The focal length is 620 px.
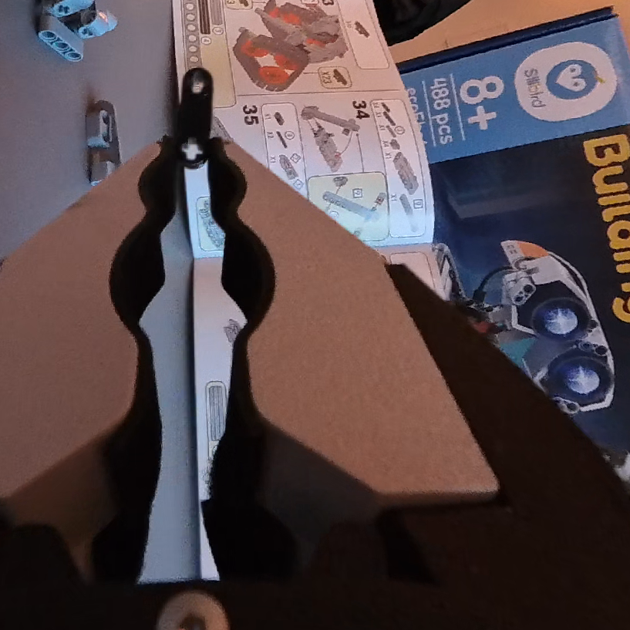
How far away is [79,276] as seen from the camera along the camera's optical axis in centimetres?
8.8

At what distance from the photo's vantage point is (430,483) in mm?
73

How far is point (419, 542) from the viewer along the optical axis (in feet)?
0.223

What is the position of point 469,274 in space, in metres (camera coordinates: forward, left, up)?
(0.332, -0.074, 0.024)

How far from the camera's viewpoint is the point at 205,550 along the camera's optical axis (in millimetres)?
295

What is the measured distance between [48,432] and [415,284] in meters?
0.055

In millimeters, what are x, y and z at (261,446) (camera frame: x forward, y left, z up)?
(74, 7, -14)

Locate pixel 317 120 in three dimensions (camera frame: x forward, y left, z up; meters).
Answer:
(0.319, 0.000, 0.103)

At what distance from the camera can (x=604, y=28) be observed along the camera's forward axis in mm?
327

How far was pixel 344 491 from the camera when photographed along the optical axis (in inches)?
2.80

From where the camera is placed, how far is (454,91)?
1.133 feet

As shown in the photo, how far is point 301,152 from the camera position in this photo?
0.313 meters

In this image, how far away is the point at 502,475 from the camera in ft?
0.246
